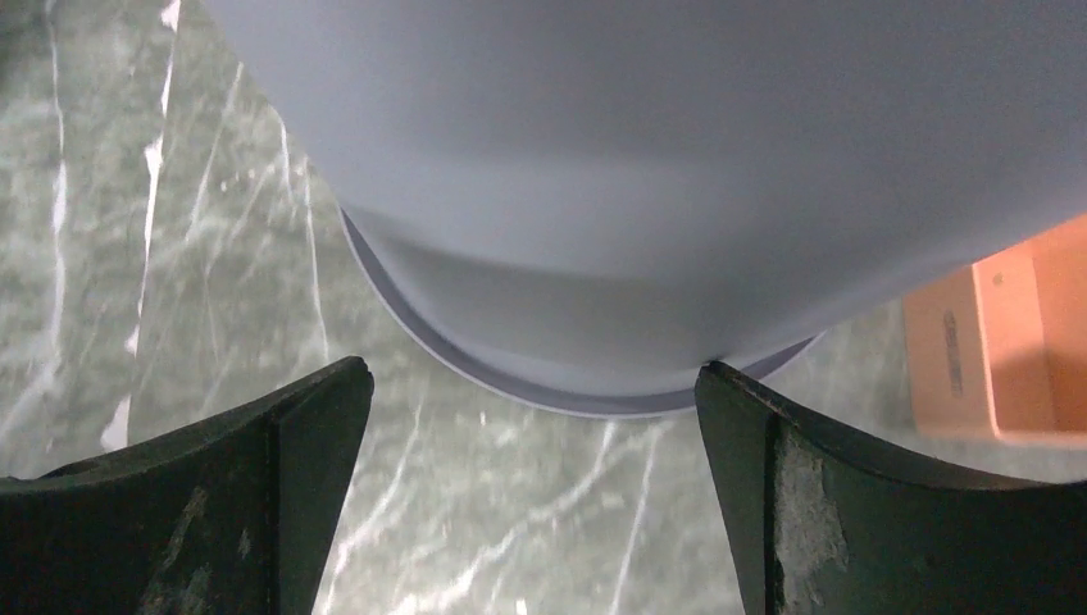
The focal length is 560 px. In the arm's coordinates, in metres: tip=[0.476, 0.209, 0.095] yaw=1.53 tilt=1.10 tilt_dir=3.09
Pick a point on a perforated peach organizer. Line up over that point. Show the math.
Perforated peach organizer: pixel (997, 319)
Spot straight below the gripper: (538, 395)
Error right in the image ≈ 0.201 m
Error up in the image ≈ 0.032 m
Image right, in the arm's axes = (cos(yaw), sin(yaw)) = (cos(1.53), sin(1.53)) = (0.041, 0.999)
Image up, in the arm's axes = (-sin(yaw), cos(yaw)) = (-0.999, 0.041)
Move = error right × image right + error up × image up = 0.201 × (0.041, 0.999) + 0.032 × (-0.999, 0.041) = (-0.024, 0.202) m
Goal = tip + move = (0.476, 0.209) + (-0.024, 0.202) = (0.452, 0.411) m
Length of the move = √((-0.024)² + 0.202²) = 0.203 m
Lined up already (within 0.02 m)? 0.203 ≥ 0.02, so no
